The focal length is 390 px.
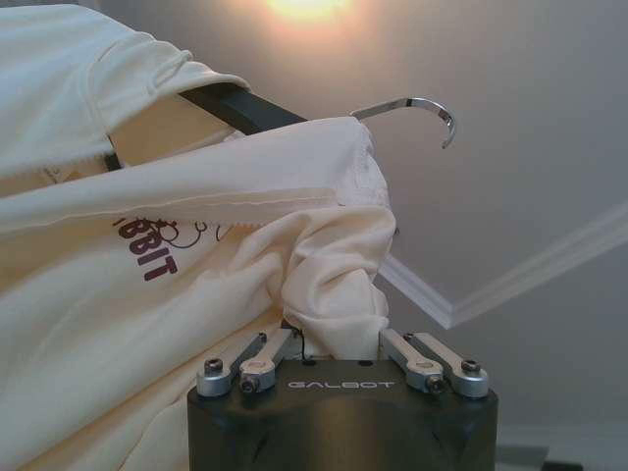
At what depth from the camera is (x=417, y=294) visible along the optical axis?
1783mm
